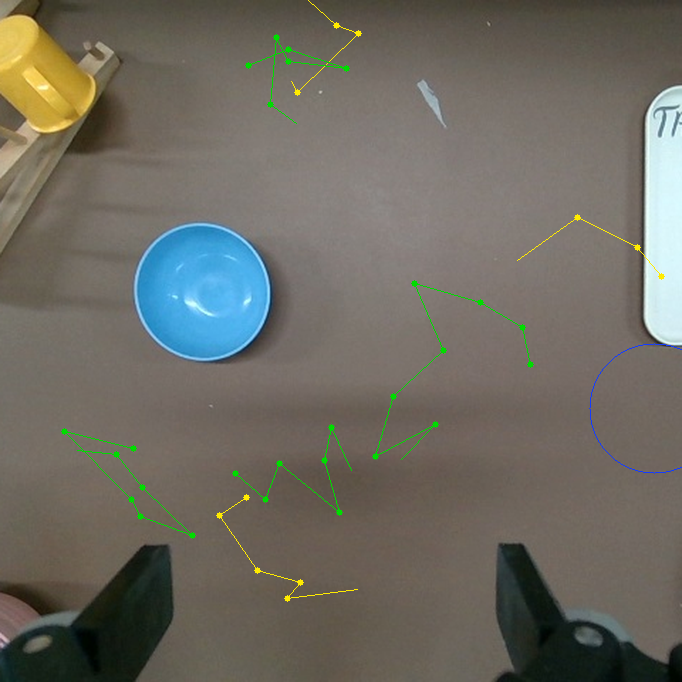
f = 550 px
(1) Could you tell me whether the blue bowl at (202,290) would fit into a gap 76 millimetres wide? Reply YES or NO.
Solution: NO
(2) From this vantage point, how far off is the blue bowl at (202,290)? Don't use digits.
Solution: five hundred seventy-nine millimetres
